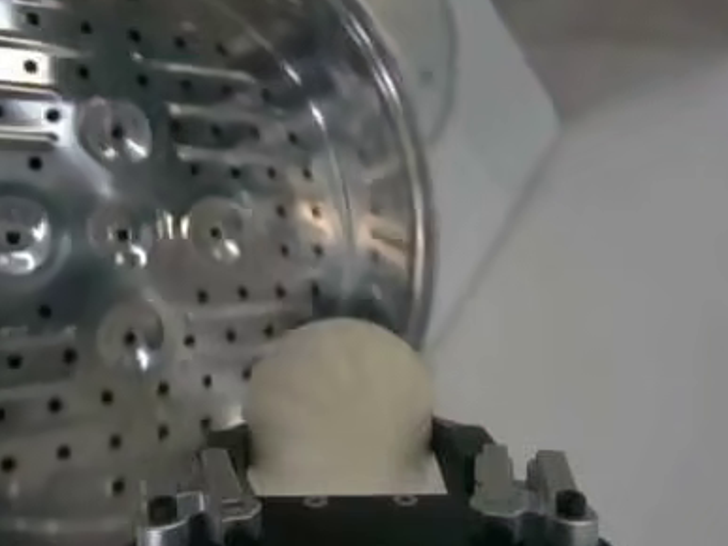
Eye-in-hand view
The baozi at (337, 407) appears at a camera distance of 230 mm.
Between the spot at (591, 127) and the perforated tray at (49, 240), the one that lies farther from the camera is the spot at (591, 127).
Looking at the spot at (591, 347) and the spot at (725, 113), what sits nearer the lens is the spot at (591, 347).
The direct distance between the perforated tray at (49, 240) and the baozi at (337, 407) works out to 166 mm.
The camera sees the spot at (580, 172) at a depth of 718 mm.
The depth offset of the spot at (676, 21) relative to the spot at (616, 221) is 199 mm.
